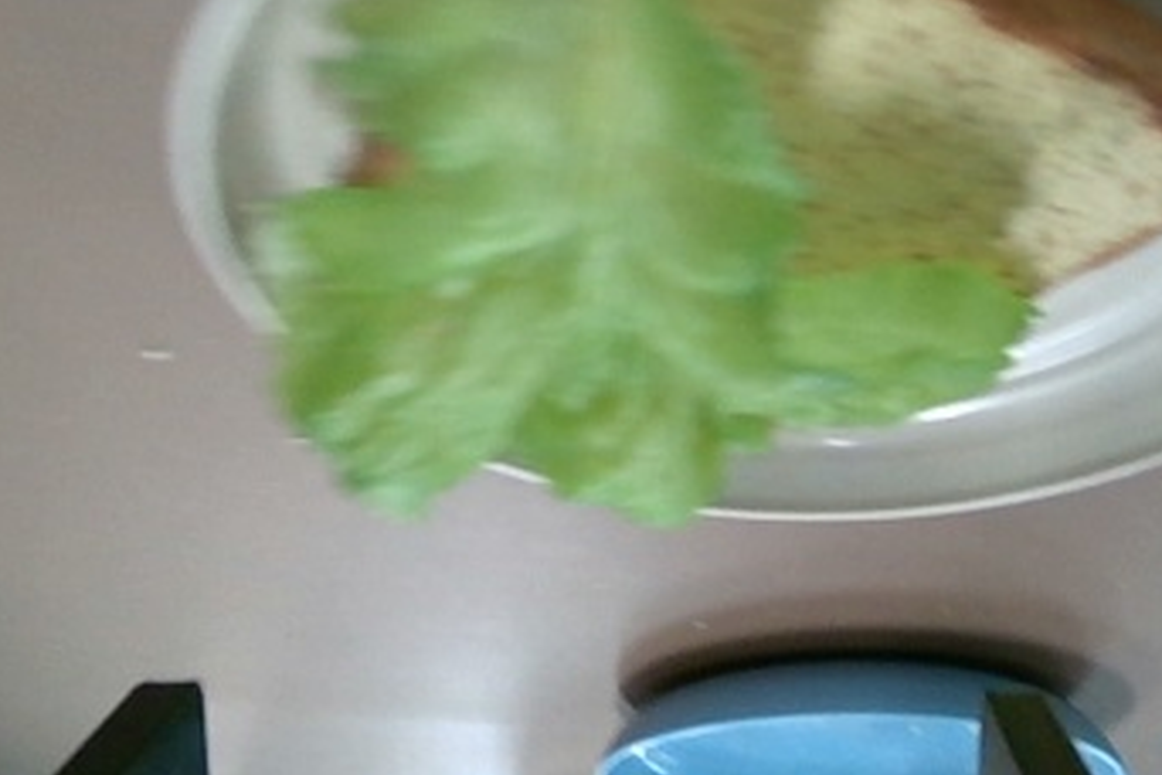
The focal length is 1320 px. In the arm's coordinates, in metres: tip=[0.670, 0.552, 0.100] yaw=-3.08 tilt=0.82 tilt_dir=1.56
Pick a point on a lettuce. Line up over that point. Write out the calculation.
Lettuce: at (562, 300)
Spot straight below the gripper: (643, 350)
Offset right in the picture ≈ -0.013 m
Offset up in the picture ≈ 0.003 m
Picture right, in the arm's axes = (cos(yaw), sin(yaw)) = (cos(-3.08), sin(-3.08)) = (-0.998, -0.062)
Picture up, in the arm's axes = (-sin(yaw), cos(yaw)) = (0.062, -0.998)
Move = offset right · picture right + offset up · picture up = -0.013 · (-0.998, -0.062) + 0.003 · (0.062, -0.998) = (0.013, -0.002) m
Target = tip + move = (0.670, 0.552) + (0.013, -0.002) = (0.683, 0.550) m
Length of the move = √(0.013² + (-0.002)²) = 0.013 m
Already lined up (within 0.02 m)? 0.013 < 0.02, so yes
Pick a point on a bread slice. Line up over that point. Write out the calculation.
Bread slice: at (976, 107)
Spot straight below the gripper: (643, 350)
Offset right in the picture ≈ 0.046 m
Offset up in the picture ≈ 0.029 m
Picture right, in the arm's axes = (cos(yaw), sin(yaw)) = (cos(-3.08), sin(-3.08)) = (-0.998, -0.062)
Picture up, in the arm's axes = (-sin(yaw), cos(yaw)) = (0.062, -0.998)
Move = offset right · picture right + offset up · picture up = 0.046 · (-0.998, -0.062) + 0.029 · (0.062, -0.998) = (-0.044, -0.032) m
Target = tip + move = (0.670, 0.552) + (-0.044, -0.032) = (0.626, 0.520) m
Length of the move = √((-0.044)² + (-0.032)²) = 0.054 m
Already lined up (within 0.02 m)? 0.054 ≥ 0.02, so no
